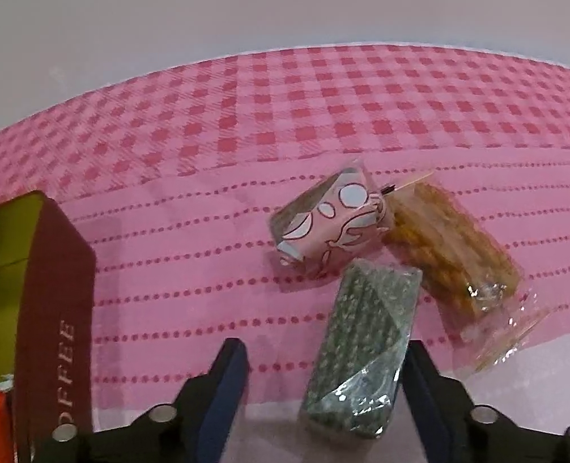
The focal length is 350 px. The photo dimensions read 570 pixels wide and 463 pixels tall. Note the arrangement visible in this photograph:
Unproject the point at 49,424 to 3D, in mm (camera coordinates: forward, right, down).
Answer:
(92, -89, 67)

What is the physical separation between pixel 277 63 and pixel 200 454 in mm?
294

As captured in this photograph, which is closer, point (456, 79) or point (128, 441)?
point (128, 441)

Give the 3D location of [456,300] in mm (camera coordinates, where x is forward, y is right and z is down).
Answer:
(130, 71, 28)

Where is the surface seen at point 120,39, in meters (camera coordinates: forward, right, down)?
(0.271, -0.161, -0.184)

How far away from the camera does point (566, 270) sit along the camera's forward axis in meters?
0.14

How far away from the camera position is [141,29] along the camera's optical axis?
10.53 inches

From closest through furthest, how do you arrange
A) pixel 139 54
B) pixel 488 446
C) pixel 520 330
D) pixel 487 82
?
pixel 488 446 → pixel 520 330 → pixel 487 82 → pixel 139 54

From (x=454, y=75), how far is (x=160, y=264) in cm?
27.7

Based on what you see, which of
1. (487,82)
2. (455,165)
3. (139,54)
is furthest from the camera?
(139,54)

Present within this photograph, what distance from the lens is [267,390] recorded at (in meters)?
0.13

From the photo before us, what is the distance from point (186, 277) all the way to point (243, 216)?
0.142 feet

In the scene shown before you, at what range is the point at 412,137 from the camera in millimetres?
209

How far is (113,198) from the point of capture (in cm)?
19.9

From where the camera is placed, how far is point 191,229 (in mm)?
178

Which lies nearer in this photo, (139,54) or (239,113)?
(239,113)

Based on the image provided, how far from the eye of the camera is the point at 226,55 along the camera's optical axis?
302 millimetres

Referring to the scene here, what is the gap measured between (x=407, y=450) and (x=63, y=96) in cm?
41.4

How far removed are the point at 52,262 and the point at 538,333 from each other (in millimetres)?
224

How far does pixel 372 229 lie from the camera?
5.05 inches

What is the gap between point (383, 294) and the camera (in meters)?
0.11

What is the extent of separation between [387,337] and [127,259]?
13.6 centimetres
